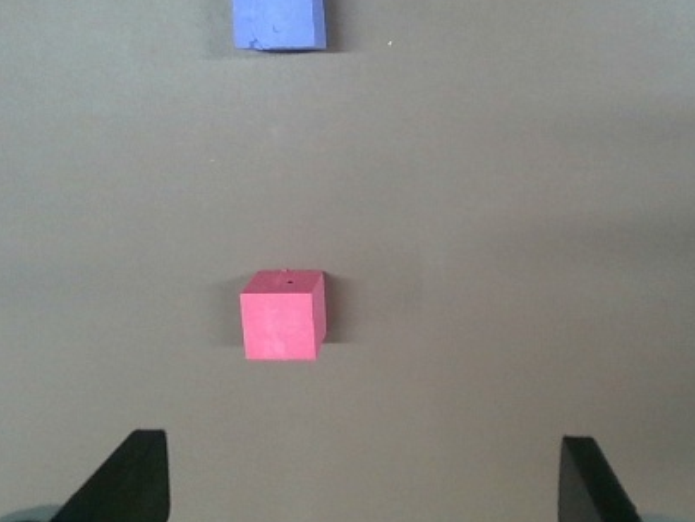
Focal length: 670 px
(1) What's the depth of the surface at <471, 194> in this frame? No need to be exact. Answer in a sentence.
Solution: It's roughly 567 millimetres from the lens.
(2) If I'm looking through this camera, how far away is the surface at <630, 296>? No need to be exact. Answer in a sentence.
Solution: It's about 577 millimetres away.
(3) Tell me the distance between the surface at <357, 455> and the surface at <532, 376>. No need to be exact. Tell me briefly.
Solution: About 184 millimetres, straight-line.
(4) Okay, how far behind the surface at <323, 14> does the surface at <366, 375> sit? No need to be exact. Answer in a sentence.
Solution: The gap is 93 millimetres.
